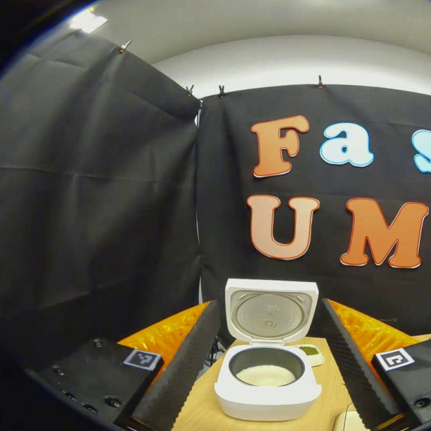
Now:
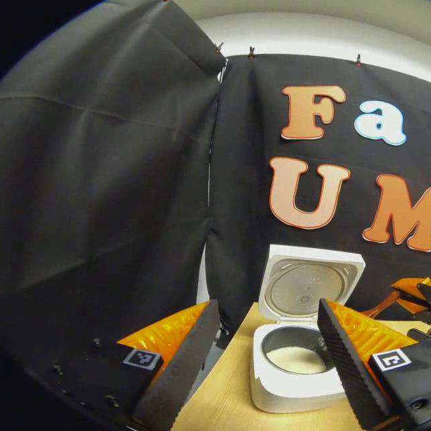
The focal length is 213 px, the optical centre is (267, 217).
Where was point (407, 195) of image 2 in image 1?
[381, 216]
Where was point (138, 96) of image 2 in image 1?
[117, 157]
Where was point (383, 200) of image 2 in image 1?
[356, 224]
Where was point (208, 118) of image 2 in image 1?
[188, 164]
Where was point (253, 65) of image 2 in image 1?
[224, 105]
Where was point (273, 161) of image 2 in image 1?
[249, 200]
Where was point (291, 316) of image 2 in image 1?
[261, 338]
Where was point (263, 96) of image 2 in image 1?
[235, 135]
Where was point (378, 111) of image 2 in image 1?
[343, 134]
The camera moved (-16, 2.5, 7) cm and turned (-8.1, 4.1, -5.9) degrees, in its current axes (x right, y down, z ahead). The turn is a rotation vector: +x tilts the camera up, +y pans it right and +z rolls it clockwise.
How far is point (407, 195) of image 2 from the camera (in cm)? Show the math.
Same point in image 1: (381, 216)
Lens distortion: too large to triangulate
Estimated depth ≈ 72.8 cm
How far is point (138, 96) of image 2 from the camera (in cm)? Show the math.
Same point in image 1: (117, 157)
Lens distortion: too large to triangulate
Estimated depth ≈ 43.1 cm
